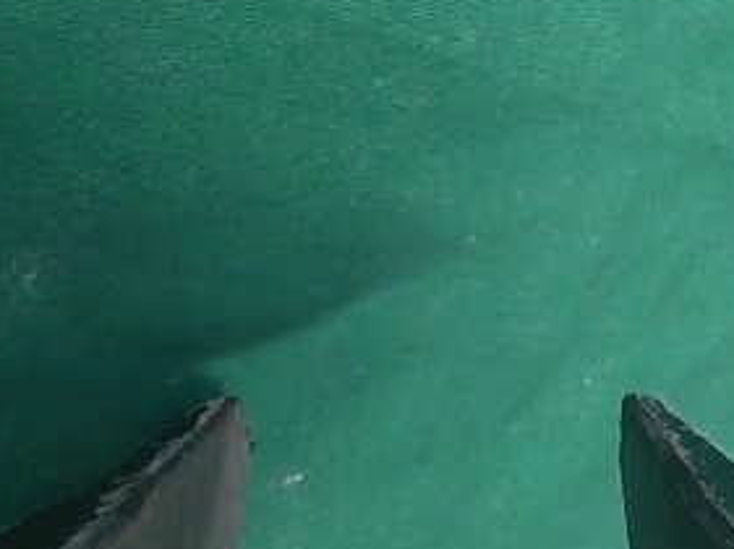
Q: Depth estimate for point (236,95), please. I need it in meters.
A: 0.128 meters
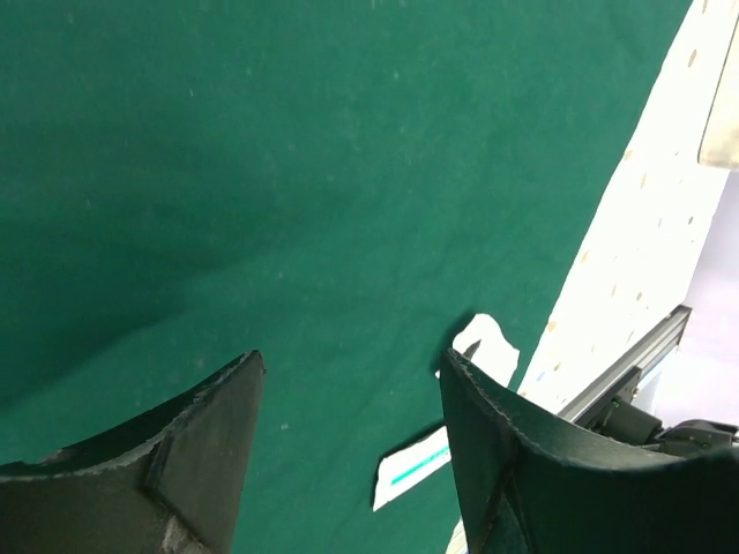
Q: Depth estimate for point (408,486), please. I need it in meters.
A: 0.321 meters
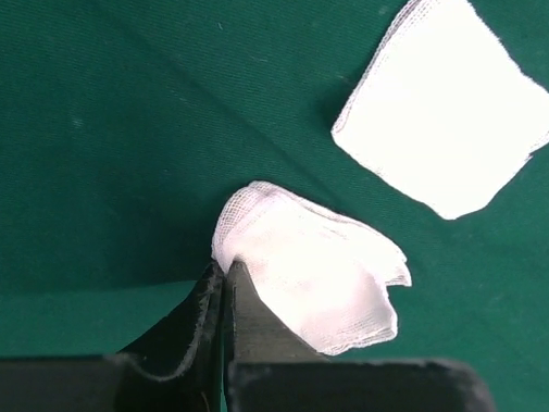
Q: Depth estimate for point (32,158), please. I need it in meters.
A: 0.111 meters
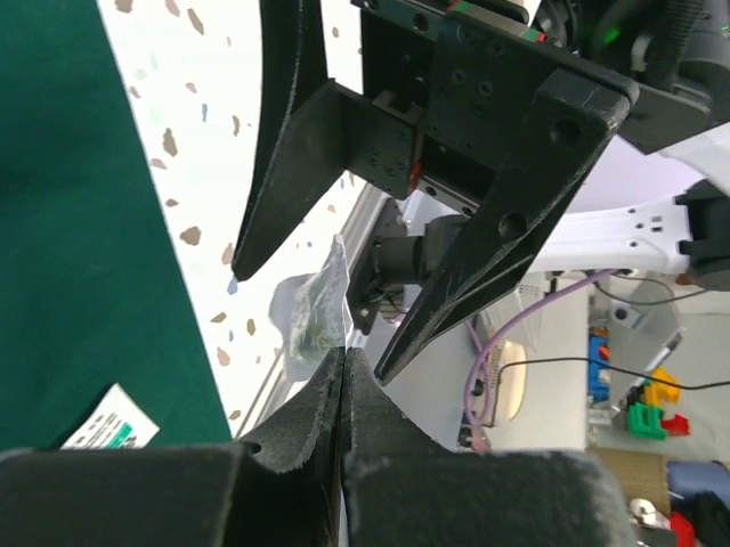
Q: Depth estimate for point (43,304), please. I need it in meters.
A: 0.244 meters
